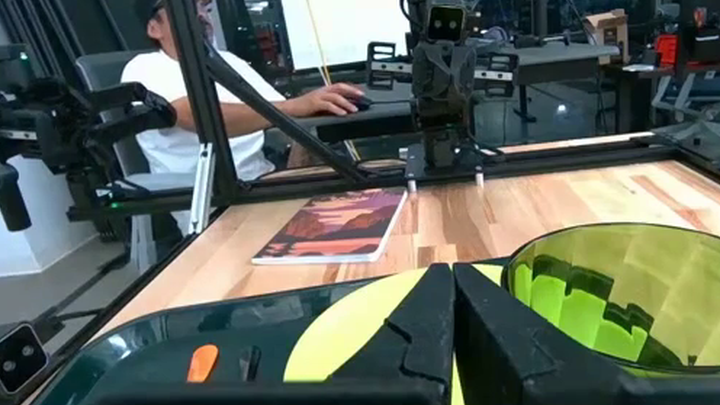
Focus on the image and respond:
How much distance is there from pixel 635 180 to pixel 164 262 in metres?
0.655

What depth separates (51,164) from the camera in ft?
2.648

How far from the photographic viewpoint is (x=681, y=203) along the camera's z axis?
0.548 meters

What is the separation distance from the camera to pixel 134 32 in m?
2.901

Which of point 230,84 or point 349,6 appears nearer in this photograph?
point 230,84

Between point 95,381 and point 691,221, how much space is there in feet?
2.015

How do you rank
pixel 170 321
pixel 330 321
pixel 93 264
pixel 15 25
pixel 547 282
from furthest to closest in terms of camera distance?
pixel 93 264, pixel 15 25, pixel 170 321, pixel 330 321, pixel 547 282

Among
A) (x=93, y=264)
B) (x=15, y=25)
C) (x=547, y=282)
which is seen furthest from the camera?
(x=93, y=264)

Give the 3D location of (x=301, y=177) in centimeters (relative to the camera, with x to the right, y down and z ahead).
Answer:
(-10.0, -4.3, 84.0)

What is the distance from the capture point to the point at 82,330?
19.47 inches

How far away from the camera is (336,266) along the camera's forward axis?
1.777 feet

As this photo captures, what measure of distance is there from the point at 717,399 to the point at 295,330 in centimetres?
42.5

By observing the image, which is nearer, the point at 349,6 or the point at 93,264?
the point at 93,264

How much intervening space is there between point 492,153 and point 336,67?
283.7 cm

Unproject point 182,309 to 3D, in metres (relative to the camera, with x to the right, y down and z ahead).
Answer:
(-0.165, 0.101, 0.460)

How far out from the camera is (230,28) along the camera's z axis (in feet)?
12.021

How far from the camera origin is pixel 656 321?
0.169m

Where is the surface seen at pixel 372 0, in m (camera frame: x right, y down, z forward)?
(0.092, -1.400, 3.257)

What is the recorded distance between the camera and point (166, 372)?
40.9 centimetres

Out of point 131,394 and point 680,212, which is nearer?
point 131,394

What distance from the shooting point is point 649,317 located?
0.562 feet

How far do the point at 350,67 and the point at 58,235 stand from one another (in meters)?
2.122

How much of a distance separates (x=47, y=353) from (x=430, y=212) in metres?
0.442
